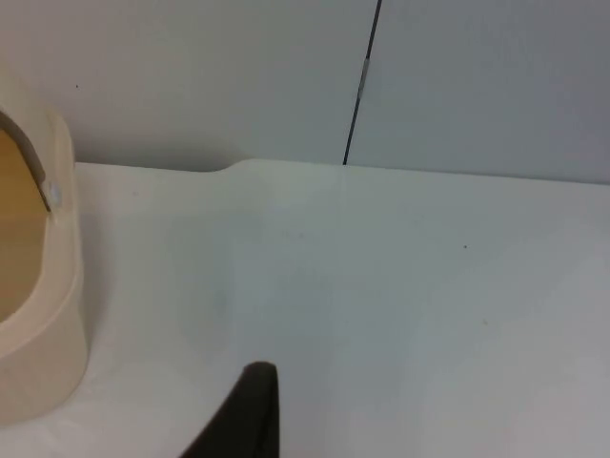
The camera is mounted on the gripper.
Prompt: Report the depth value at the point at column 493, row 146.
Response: The depth is 668 millimetres.

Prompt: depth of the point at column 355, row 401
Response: About 507 millimetres.

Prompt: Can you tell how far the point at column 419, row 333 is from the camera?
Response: 557 millimetres, roughly.

